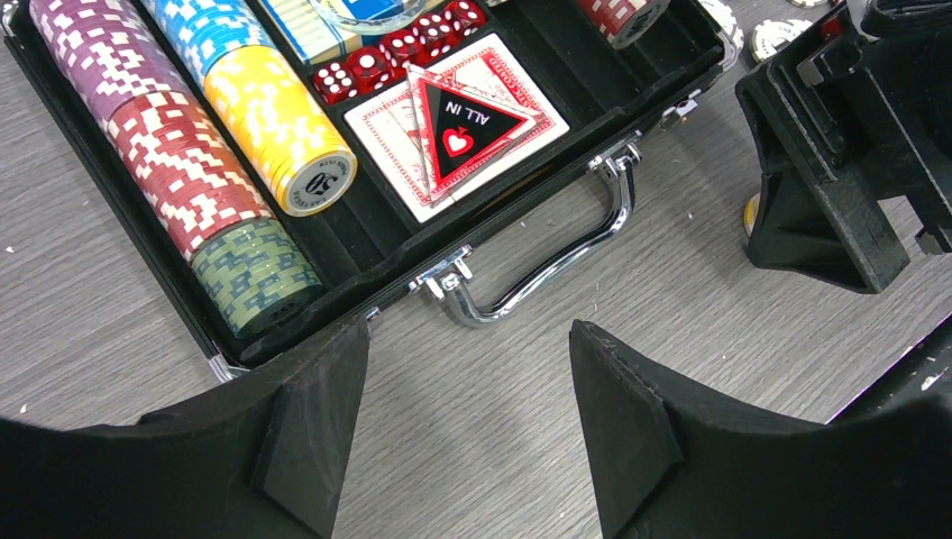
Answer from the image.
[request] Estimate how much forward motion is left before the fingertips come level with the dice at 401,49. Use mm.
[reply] Roughly 153 mm
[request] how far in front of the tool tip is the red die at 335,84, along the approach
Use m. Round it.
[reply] Roughly 0.13 m
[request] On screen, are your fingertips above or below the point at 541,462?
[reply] Above
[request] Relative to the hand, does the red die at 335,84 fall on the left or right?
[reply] Left
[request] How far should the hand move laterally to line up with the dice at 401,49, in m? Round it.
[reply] 0.03 m left
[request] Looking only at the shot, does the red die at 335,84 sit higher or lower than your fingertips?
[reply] Higher
